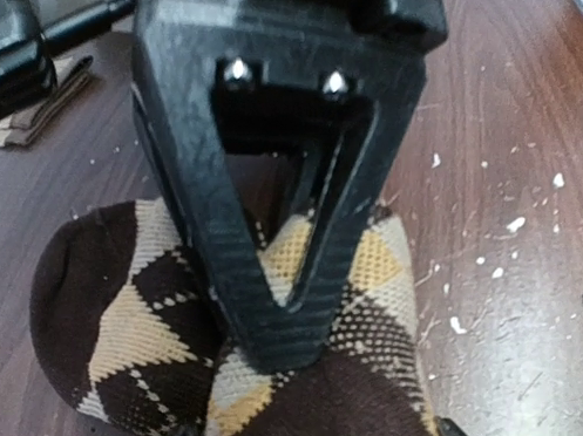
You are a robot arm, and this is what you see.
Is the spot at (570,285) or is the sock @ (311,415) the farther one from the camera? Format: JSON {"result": "spot at (570,285)"}
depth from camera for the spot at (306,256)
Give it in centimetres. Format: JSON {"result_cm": 8.4}
